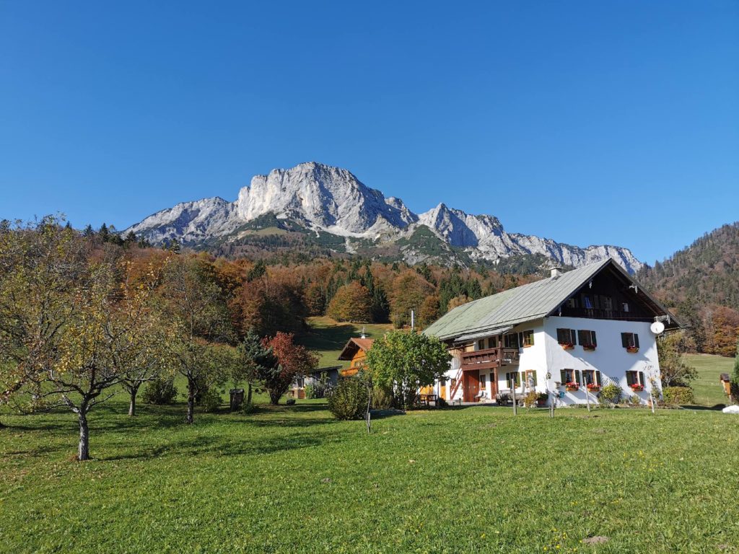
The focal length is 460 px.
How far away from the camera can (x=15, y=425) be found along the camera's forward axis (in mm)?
22000

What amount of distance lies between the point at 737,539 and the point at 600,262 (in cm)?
3364

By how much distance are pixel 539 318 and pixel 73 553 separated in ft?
107

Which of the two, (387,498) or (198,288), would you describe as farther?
(198,288)

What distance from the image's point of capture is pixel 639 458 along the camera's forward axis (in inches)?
501

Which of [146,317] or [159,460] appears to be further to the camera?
[146,317]

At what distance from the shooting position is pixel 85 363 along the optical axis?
16969mm

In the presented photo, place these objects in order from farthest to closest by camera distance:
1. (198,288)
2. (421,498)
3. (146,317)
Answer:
(198,288) > (146,317) > (421,498)

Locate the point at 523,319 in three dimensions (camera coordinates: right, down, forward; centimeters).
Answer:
(1217, 333, 3628)

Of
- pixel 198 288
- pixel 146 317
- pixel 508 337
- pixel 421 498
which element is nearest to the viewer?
pixel 421 498

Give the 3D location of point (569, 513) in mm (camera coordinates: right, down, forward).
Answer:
(3941, 4651, 9039)

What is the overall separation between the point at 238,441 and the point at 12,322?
10.8m

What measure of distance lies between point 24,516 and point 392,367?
23263 millimetres

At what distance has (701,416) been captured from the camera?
856 inches

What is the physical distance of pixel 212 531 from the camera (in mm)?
9445

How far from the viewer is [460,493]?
11.0 m

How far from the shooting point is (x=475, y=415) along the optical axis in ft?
86.7

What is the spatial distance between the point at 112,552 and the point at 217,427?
52.3 ft

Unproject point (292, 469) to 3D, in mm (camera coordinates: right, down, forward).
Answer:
(-2402, 6032, 14352)

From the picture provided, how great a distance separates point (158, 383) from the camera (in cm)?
3316

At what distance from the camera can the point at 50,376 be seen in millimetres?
16375

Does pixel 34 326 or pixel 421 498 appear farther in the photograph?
pixel 34 326

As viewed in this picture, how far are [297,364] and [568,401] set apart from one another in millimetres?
21835
